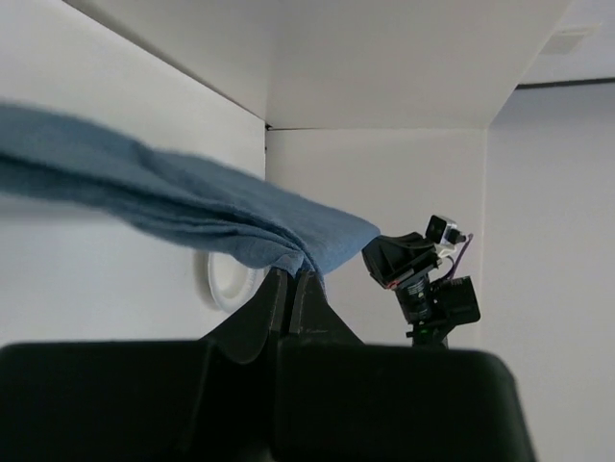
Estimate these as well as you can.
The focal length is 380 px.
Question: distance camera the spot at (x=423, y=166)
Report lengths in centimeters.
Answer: Close to 95.5 centimeters.

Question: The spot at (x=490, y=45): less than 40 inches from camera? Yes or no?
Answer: Yes.

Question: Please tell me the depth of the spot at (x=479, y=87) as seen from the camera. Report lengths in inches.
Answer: About 25.2 inches from the camera.

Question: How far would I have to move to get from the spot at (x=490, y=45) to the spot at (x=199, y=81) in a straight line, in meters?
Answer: It's about 0.494 meters.

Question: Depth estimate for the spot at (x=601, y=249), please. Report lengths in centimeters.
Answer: 82.5 centimeters, roughly.

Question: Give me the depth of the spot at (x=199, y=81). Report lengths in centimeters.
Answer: Roughly 70.5 centimeters.

